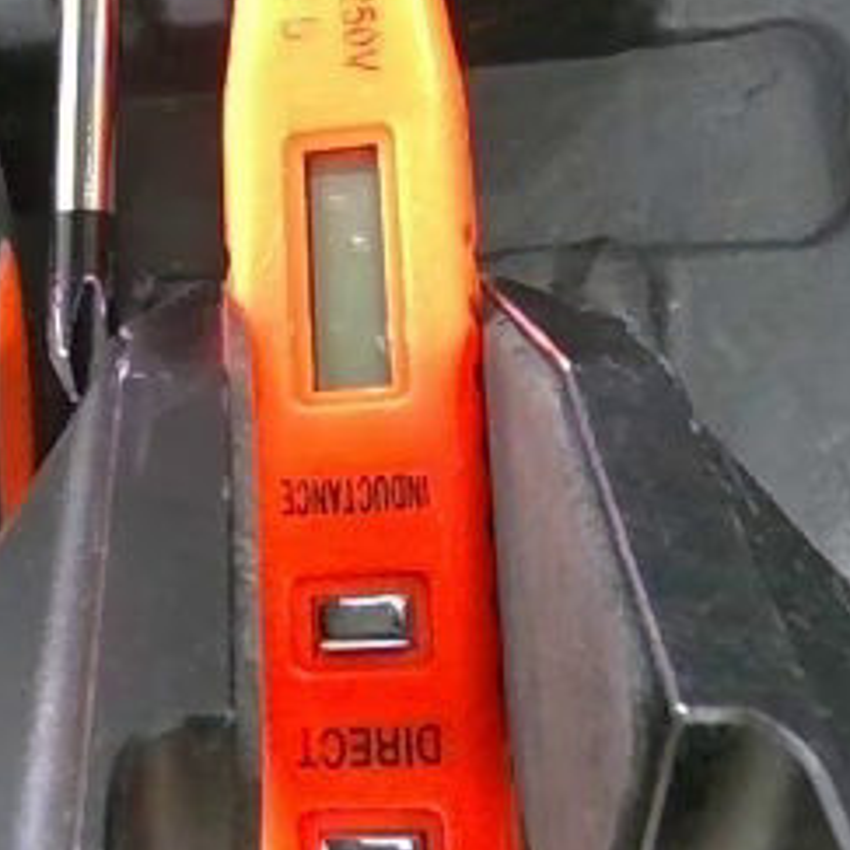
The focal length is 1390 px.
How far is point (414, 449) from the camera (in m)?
0.089
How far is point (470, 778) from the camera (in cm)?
8.5
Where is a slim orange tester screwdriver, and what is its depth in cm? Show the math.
Position in the image: (334, 257)
Endpoints: (228, 212), (469, 200)
Size in pixels = √((469 − 228)² + (212 − 200)²) = 241 px
Real size ≈ 1.7 cm
Distance from the camera = focal length × real size / size in pixels = 1390 × 1.7 / 241 = 9.8 cm
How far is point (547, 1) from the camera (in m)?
0.113
